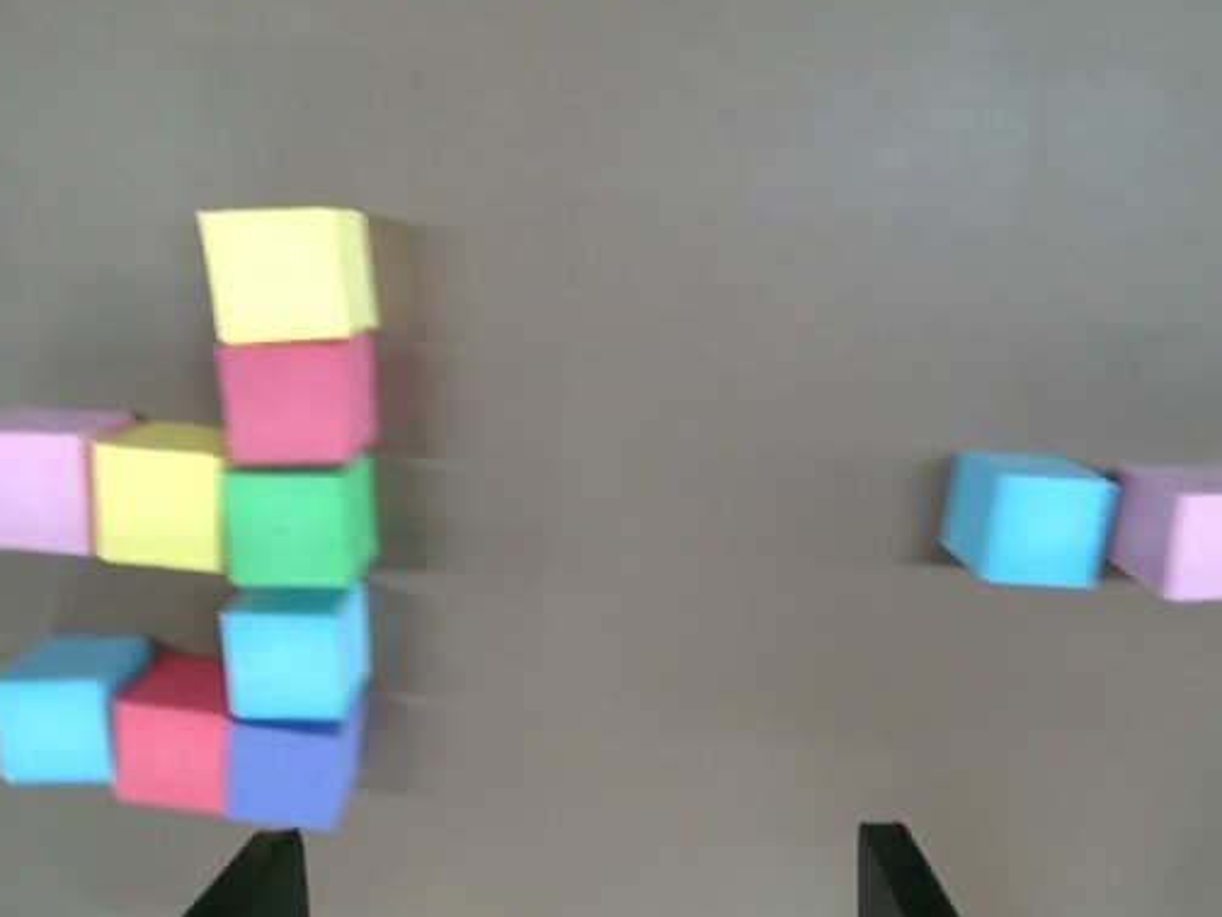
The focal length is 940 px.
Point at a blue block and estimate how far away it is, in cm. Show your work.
Location: (1029, 520)
Edges: (944, 511), (1108, 529)
Apparent span = sqrt((1108 - 944)^2 + (529 - 511)^2) = 165 px
True span ≈ 8.7 cm
Distance from the camera = focal length * true span / apparent span = 940 * 8.7 / 165 = 49.6 cm
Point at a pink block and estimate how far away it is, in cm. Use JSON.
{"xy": [1203, 534], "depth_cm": 50.0}
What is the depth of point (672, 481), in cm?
54.2
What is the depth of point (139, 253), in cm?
49.5
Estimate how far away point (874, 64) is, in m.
0.48
